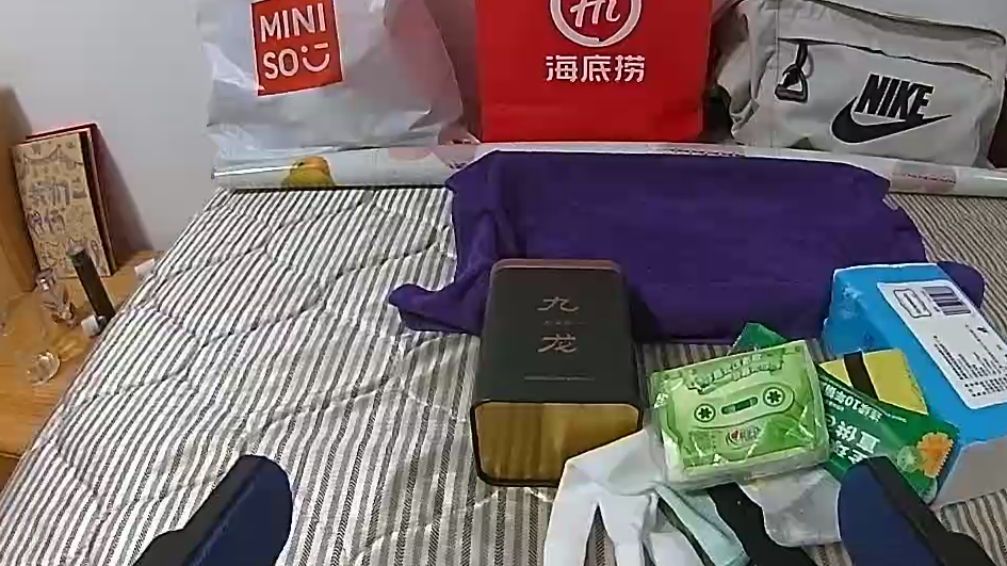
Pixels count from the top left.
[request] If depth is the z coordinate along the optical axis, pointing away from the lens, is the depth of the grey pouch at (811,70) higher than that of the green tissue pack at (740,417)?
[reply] yes
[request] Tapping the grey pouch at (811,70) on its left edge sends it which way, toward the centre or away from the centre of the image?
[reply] away from the centre
